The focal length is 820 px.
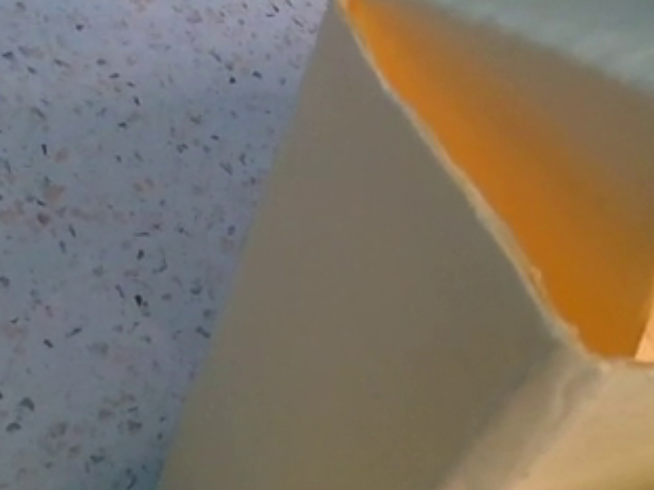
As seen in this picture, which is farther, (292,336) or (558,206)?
(292,336)

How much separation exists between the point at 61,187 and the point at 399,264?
115mm

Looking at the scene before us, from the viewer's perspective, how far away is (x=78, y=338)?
0.15 meters

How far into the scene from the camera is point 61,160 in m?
0.17

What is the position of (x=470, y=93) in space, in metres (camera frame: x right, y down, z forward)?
(0.012, -0.013, 0.070)

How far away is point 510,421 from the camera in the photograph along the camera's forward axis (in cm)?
6.2

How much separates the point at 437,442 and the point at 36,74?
0.14m

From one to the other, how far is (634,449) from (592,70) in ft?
0.11

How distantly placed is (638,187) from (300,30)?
0.613 ft

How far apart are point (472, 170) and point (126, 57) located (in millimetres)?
143

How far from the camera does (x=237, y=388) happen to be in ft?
0.33

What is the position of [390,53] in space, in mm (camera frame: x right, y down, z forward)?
(6, -18, 77)

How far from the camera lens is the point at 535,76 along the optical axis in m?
0.07

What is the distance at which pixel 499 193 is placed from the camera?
6.8 cm

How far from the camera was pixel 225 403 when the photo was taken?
0.10 meters

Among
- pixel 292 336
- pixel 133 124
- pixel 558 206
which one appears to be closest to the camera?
pixel 558 206

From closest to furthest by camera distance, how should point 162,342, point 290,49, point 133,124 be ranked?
point 162,342 → point 133,124 → point 290,49

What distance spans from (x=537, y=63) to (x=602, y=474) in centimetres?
3.8

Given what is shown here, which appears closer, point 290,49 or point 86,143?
point 86,143

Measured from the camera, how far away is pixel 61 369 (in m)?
0.15

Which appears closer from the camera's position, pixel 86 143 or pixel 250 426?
pixel 250 426

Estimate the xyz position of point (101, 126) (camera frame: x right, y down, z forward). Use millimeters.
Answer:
(-50, -26, 180)

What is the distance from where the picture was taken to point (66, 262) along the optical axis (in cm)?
15.9
